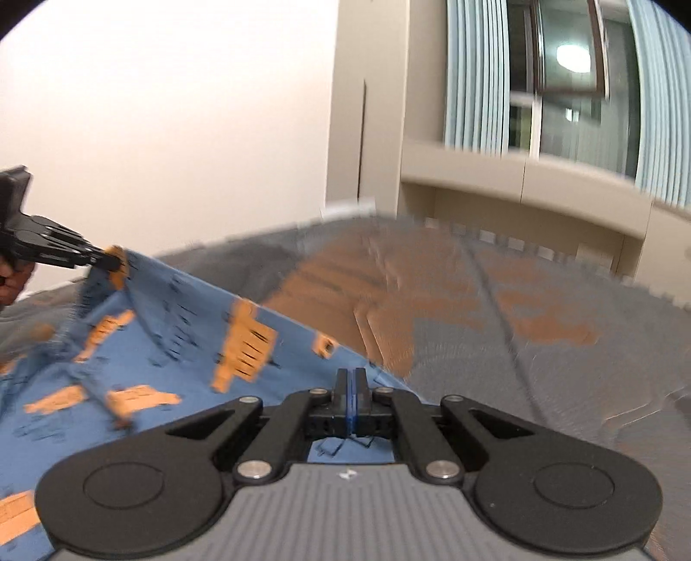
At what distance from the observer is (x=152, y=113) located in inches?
43.27

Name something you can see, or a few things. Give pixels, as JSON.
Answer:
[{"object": "pants", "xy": [173, 345]}]

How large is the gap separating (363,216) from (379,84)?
1.02m

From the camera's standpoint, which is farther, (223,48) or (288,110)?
(288,110)

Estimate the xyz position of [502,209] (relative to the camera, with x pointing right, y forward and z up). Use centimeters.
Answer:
(90.3, 169.1, 52.8)

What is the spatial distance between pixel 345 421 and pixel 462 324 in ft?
1.33

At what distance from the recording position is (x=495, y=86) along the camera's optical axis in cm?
153.4

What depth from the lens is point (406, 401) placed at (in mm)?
92

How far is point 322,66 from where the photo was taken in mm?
1654

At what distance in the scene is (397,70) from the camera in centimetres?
147.7

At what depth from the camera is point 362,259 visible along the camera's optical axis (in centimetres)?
71.2

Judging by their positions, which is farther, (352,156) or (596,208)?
(352,156)

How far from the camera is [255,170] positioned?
5.401 feet

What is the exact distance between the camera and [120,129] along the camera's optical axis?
3.331 feet

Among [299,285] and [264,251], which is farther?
[264,251]

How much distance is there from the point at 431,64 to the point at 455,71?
0.18 m

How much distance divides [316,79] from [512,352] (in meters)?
1.98

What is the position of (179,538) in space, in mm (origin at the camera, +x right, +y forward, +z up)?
(-27, 35, -38)
